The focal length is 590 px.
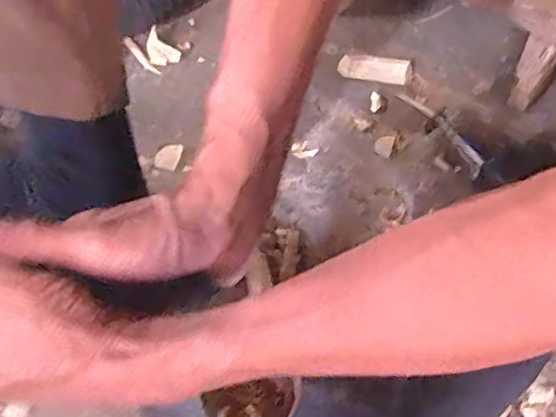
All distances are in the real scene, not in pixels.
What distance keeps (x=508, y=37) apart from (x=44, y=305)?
1.673 ft

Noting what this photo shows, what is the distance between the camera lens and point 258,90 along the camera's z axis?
1.029ft

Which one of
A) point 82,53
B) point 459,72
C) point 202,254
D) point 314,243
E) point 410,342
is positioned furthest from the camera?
point 459,72

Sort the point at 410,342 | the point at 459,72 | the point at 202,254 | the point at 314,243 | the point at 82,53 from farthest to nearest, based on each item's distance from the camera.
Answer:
the point at 459,72, the point at 314,243, the point at 82,53, the point at 202,254, the point at 410,342

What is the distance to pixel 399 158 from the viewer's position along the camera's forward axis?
538 mm

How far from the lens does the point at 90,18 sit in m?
0.356

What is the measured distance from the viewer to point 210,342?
24.9 centimetres

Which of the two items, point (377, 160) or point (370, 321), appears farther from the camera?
point (377, 160)

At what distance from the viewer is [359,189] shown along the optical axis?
1.750 ft

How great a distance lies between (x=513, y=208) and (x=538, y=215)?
0.011 meters

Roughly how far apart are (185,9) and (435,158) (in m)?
0.302

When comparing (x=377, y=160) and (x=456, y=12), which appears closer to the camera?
(x=377, y=160)

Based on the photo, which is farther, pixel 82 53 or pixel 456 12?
pixel 456 12

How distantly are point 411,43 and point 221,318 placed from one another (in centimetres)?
42.6

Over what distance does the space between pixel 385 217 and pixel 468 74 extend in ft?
0.575

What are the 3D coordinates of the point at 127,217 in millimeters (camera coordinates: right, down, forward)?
(-78, 5, 309)

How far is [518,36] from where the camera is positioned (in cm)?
58.5

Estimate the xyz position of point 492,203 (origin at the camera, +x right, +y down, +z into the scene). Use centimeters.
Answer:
(8.5, -0.2, 23.1)

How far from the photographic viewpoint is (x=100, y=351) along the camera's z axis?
263 millimetres

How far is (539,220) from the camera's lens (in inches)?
8.22

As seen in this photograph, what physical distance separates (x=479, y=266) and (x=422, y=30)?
1.462 ft

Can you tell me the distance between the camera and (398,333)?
0.223 metres

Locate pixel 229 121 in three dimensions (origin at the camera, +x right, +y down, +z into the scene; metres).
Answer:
(-0.025, -0.045, 0.313)
